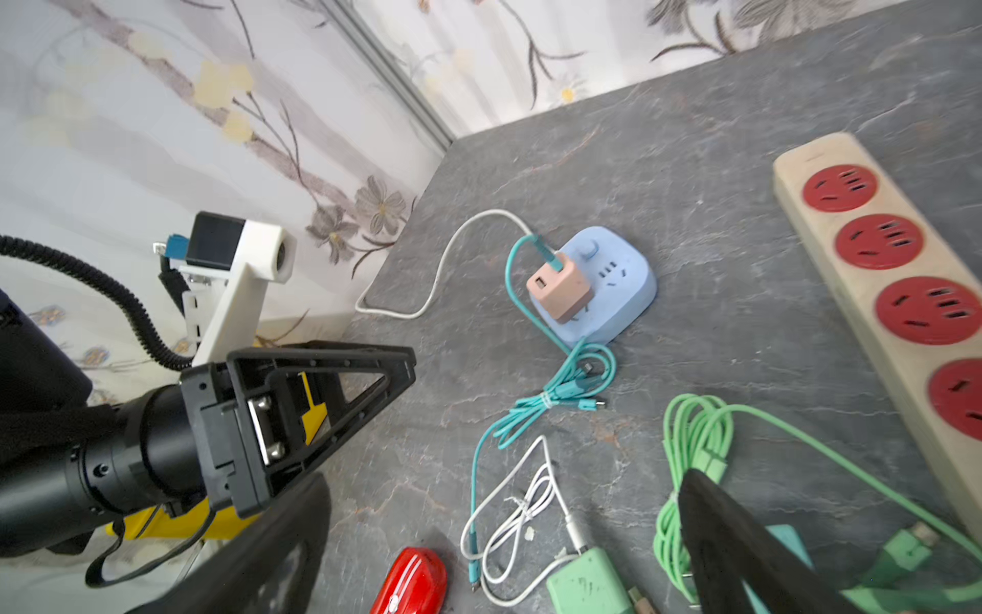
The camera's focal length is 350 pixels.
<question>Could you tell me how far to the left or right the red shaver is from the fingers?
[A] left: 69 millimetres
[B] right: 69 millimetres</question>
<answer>A</answer>
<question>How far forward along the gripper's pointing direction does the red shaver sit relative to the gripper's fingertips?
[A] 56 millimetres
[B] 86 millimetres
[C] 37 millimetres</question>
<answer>B</answer>
